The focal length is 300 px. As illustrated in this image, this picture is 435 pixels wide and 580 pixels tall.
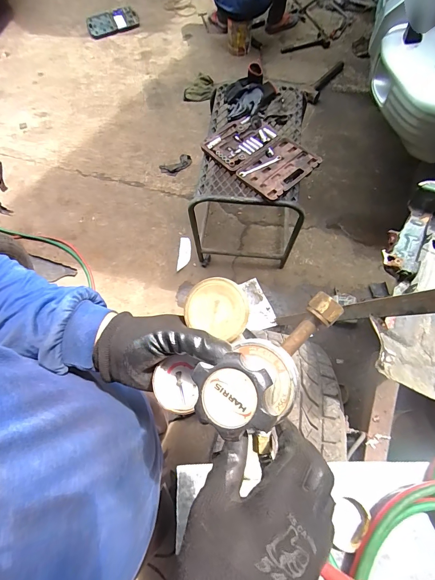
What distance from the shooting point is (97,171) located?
6.367 ft

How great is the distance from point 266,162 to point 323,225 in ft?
2.13

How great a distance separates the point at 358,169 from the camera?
1.87 m

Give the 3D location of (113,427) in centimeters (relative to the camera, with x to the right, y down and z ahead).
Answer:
(-10.9, 14.3, 31.7)

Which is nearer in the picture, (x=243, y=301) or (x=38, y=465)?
(x=38, y=465)

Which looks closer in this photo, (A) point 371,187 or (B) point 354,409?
(B) point 354,409

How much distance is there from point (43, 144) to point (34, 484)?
238.5cm

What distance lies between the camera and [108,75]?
2288mm

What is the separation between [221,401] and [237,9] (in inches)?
110.52

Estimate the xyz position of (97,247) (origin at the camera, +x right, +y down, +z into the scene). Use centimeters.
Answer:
(-66.3, -23.8, 168.6)

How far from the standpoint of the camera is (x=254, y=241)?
5.575 feet

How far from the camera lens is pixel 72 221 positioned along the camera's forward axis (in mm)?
1758

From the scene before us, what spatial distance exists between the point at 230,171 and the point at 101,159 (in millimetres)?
1174

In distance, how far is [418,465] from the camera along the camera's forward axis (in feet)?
1.87

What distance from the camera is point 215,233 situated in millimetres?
1710

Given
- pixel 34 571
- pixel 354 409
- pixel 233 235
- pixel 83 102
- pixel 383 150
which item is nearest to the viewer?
pixel 34 571

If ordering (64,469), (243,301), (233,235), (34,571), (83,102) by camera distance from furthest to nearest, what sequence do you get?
(83,102)
(233,235)
(243,301)
(64,469)
(34,571)

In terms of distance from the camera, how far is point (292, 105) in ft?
4.48

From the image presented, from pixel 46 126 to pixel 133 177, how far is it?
75.1 centimetres

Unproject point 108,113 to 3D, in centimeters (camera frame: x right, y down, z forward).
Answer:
(-77.2, -124.6, 215.2)

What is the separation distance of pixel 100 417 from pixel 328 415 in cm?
50.5

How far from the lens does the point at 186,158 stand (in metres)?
1.94

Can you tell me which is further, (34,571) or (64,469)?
(64,469)
